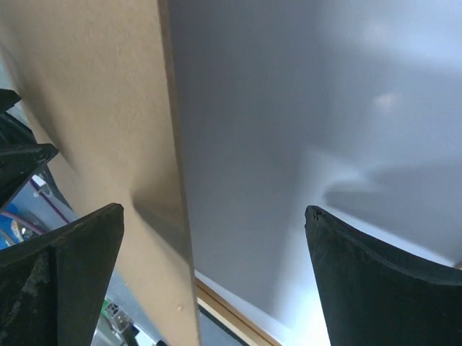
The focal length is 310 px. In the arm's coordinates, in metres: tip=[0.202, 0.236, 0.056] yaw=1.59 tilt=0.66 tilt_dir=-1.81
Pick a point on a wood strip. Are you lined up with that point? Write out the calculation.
Wood strip: at (211, 302)
Where the gripper would land if lowered straight down: (262, 164)
Gap right in the image ≈ -0.040 m
Gap up in the image ≈ -0.195 m
Image right, in the arm's axes = (cos(yaw), sin(yaw)) = (cos(1.59), sin(1.59)) = (-0.019, 1.000)
Image up, in the arm's axes = (-sin(yaw), cos(yaw)) = (-1.000, -0.019)
Move = gap right × image right + gap up × image up = -0.040 × (-0.019, 1.000) + (-0.195) × (-1.000, -0.019) = (0.196, -0.036) m
Goal = tip + move = (0.202, 0.236) + (0.196, -0.036) = (0.398, 0.200) m
Distance to move = √(0.196² + (-0.036)²) = 0.199 m
Lined up (within 0.02 m)? 0.199 ≥ 0.02, so no
